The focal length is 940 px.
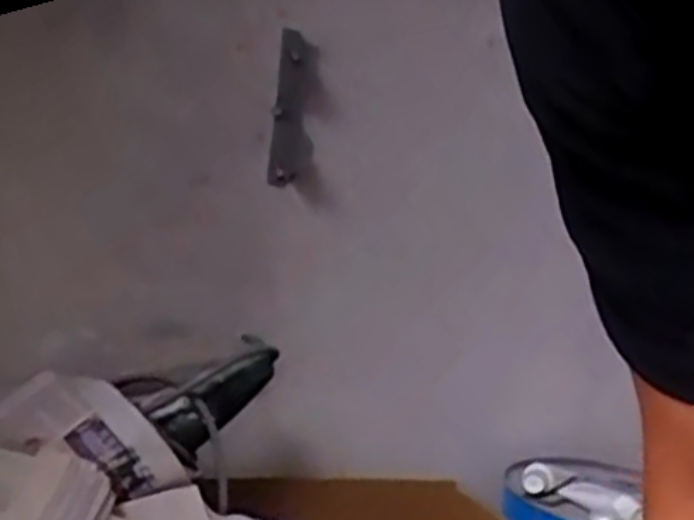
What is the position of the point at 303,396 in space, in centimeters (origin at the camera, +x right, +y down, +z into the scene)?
(-5.1, 15.8, 108.5)

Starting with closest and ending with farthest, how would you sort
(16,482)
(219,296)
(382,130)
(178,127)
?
(16,482) < (178,127) < (219,296) < (382,130)

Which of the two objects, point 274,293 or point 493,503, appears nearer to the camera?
point 274,293

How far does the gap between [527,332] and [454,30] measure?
407 millimetres

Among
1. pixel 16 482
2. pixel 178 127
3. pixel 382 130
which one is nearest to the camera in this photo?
pixel 16 482

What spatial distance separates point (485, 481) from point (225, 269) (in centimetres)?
47.5

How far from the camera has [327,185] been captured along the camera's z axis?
109.7cm

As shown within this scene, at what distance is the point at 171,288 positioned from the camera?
95.2 centimetres

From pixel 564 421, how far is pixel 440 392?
0.647ft

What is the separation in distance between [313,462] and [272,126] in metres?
0.39

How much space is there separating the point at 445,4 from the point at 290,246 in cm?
35.4

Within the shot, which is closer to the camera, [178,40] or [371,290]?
[178,40]

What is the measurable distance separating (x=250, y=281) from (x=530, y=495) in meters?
0.40

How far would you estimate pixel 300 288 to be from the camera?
3.559 ft

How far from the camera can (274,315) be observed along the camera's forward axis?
106.3 centimetres

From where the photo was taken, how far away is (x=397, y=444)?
1.17 metres

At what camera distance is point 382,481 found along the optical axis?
114.9cm

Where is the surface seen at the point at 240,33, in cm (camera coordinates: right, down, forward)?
(-12.0, -25.6, 105.6)

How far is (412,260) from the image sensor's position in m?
1.18

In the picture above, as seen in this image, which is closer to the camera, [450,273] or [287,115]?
[287,115]

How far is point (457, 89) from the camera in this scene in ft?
3.84

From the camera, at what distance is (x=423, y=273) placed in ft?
3.92

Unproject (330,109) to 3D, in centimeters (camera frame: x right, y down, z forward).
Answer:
(-1.9, -17.3, 107.5)
